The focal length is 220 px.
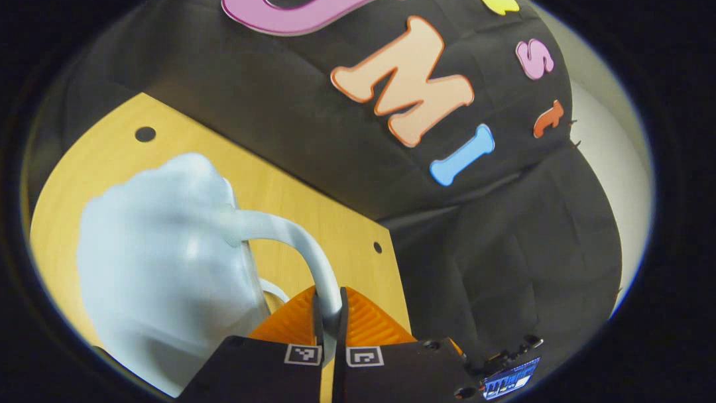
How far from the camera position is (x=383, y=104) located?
1.469 ft

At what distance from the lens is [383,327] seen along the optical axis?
0.294 feet

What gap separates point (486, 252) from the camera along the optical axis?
0.876 m

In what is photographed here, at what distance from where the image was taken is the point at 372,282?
0.630 metres

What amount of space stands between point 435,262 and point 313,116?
33.34 inches

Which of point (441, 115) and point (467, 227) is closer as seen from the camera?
point (441, 115)

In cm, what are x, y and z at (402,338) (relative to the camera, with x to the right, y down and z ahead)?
(2.3, 7.3, 7.9)

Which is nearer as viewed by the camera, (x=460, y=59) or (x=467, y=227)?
(x=460, y=59)

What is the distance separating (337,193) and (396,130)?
0.295m

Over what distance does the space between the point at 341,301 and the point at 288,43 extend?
1.607 ft

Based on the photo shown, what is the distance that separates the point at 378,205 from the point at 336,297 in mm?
645

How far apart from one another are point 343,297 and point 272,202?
42.9cm

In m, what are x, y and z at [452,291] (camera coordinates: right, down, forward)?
(0.465, 0.489, 0.864)

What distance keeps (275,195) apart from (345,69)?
38.6 cm

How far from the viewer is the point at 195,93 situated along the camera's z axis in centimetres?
33.6

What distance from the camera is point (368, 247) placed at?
2.402 ft

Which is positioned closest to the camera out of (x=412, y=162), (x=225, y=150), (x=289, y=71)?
(x=289, y=71)

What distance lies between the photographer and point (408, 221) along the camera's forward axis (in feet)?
2.795

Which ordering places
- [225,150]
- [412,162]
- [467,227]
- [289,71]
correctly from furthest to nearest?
[467,227], [412,162], [225,150], [289,71]

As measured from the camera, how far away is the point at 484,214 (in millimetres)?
871

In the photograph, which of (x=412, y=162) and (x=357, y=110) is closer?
(x=357, y=110)

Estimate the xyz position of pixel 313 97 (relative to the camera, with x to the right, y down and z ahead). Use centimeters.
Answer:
(-9.6, -27.4, 42.7)

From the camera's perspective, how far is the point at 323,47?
322mm
